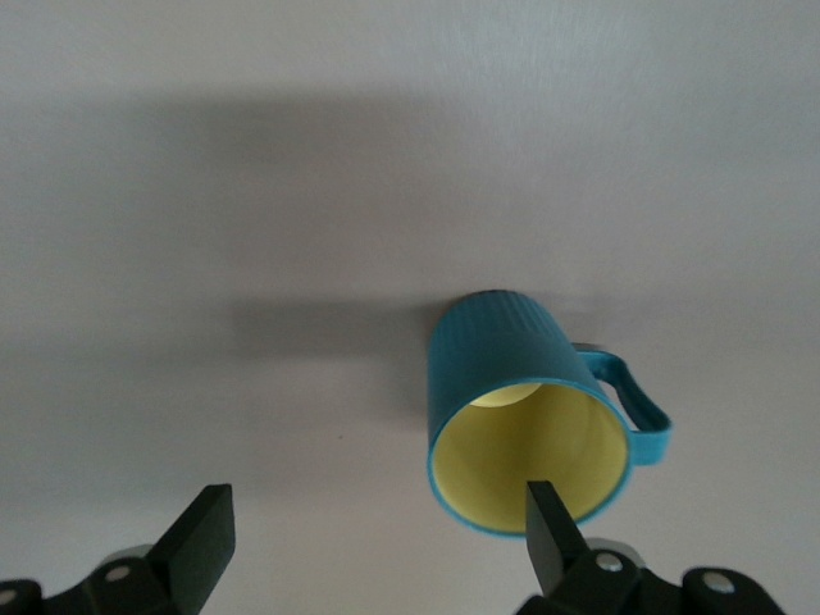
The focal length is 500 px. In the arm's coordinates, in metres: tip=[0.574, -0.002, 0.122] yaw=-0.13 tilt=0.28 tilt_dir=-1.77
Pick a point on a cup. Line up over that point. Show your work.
Cup: at (519, 409)
Where the gripper would land: (395, 328)
Error right in the picture: about 0.070 m
Error up in the picture: about -0.045 m
Picture right, in the arm's axes = (cos(yaw), sin(yaw)) = (cos(-0.13), sin(-0.13)) = (0.992, -0.130)
Picture up, in the arm's axes = (-sin(yaw), cos(yaw)) = (0.130, 0.992)
Move = error right * picture right + error up * picture up = 0.070 * (0.992, -0.130) + (-0.045) * (0.130, 0.992) = (0.064, -0.054) m
Goal = tip + move = (0.574, -0.002) + (0.064, -0.054) = (0.638, -0.056) m
Distance to move = sqrt(0.064^2 + (-0.054)^2) = 0.084 m
Lined up before moving (within 0.02 m)? 0.084 >= 0.02, so no
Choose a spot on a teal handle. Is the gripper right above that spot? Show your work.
Teal handle: at (650, 441)
Where the gripper would land: (395, 328)
Error right in the picture: about 0.112 m
Error up in the picture: about -0.019 m
Picture right, in the arm's axes = (cos(yaw), sin(yaw)) = (cos(-0.13), sin(-0.13)) = (0.992, -0.130)
Picture up, in the arm's axes = (-sin(yaw), cos(yaw)) = (0.130, 0.992)
Move = error right * picture right + error up * picture up = 0.112 * (0.992, -0.130) + (-0.019) * (0.130, 0.992) = (0.109, -0.033) m
Goal = tip + move = (0.574, -0.002) + (0.109, -0.033) = (0.683, -0.035) m
Distance to move = sqrt(0.109^2 + (-0.033)^2) = 0.114 m
Lined up (within 0.02 m)? 0.114 >= 0.02, so no
